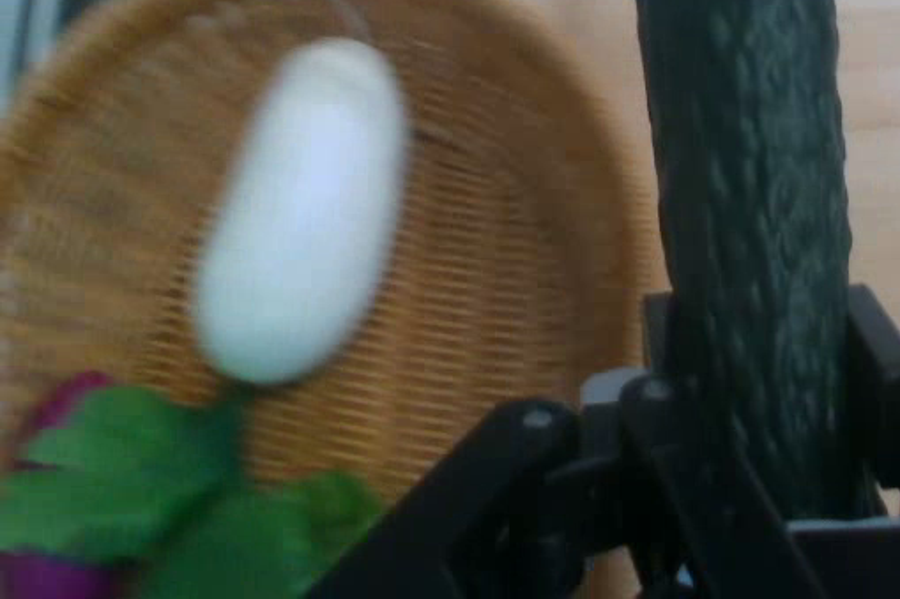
What's nearer the camera in this picture, the cucumber or the basket?
Answer: the cucumber
Estimate the white oval vegetable's real width, not how big it looks in the image. Round it.
Answer: about 6 centimetres
What is the maximum extent of the white oval vegetable? Round it.
Answer: about 13 centimetres
please estimate depth for the white oval vegetable
Round it.
Answer: about 37 centimetres
